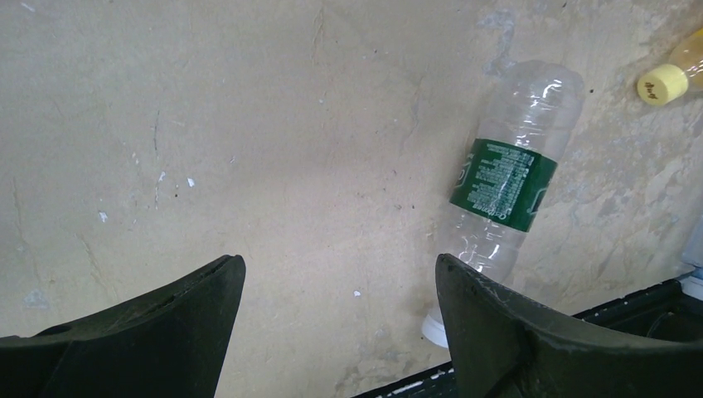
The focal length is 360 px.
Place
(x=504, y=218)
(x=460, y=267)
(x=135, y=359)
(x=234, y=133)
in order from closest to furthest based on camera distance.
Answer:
(x=135, y=359) < (x=460, y=267) < (x=504, y=218) < (x=234, y=133)

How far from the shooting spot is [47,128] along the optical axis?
0.846ft

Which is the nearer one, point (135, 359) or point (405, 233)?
point (135, 359)

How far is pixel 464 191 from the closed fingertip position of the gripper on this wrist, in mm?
156

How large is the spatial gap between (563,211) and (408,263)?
0.153m

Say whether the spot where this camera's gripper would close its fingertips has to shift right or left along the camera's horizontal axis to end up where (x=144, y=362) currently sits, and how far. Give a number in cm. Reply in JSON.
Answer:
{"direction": "left", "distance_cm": 4.0}

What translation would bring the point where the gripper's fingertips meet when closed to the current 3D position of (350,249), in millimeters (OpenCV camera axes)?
(2, 16, 157)

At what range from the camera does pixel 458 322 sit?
0.384 feet

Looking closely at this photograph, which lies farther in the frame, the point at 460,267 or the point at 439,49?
the point at 439,49

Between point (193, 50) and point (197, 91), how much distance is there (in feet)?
0.096

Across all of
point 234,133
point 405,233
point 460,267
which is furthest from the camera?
point 405,233

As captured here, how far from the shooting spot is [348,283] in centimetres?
31.0

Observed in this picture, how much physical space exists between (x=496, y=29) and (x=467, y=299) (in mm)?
264

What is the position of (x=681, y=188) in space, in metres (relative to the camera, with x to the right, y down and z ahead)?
(0.313, -0.014, 0.341)

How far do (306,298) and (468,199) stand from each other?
0.158 meters

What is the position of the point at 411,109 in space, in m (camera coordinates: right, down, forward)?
(0.045, -0.077, 0.292)

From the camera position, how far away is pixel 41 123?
257 mm

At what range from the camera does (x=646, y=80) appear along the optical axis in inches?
11.73

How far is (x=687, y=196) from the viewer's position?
343 millimetres

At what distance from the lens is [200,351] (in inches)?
4.18

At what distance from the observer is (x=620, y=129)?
32.1cm

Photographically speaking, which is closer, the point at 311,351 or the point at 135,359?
the point at 135,359

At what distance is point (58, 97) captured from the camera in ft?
0.839

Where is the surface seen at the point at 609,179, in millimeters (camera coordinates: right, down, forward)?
(235, -22, 328)

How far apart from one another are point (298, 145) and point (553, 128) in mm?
189

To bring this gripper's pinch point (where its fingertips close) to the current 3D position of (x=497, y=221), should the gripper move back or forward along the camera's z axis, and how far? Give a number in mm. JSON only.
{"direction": "forward", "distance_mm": 103}

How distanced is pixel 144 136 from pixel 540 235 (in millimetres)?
346
